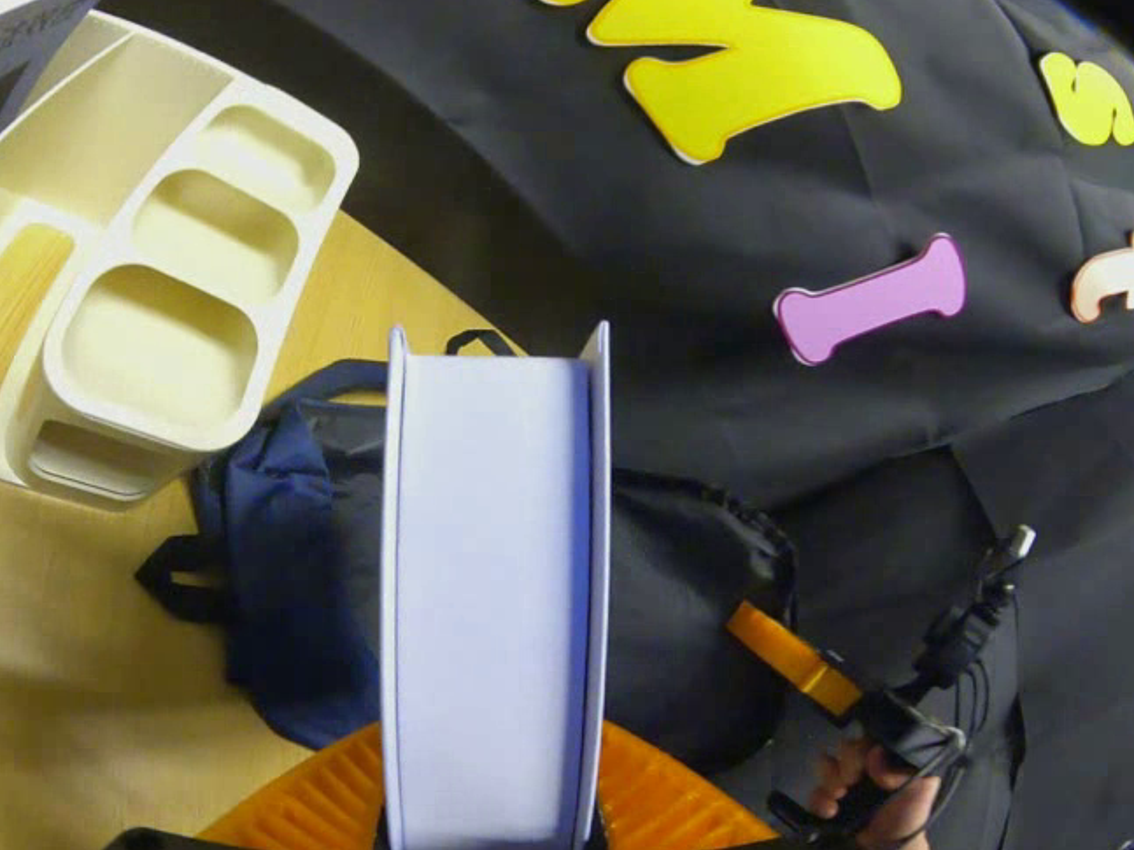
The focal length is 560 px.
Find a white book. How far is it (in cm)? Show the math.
Location: (495, 449)
Opposite edges: (380, 661), (603, 665)
Apparent size = sqrt((603 - 380)^2 + (665 - 661)^2) = 223 px
Physical size: about 4.1 cm
Depth = focal length * physical size / apparent size = 560 * 4.1 / 223 = 10.3 cm
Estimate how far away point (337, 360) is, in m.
0.48
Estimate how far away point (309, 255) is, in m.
0.26
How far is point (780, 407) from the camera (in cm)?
78.0
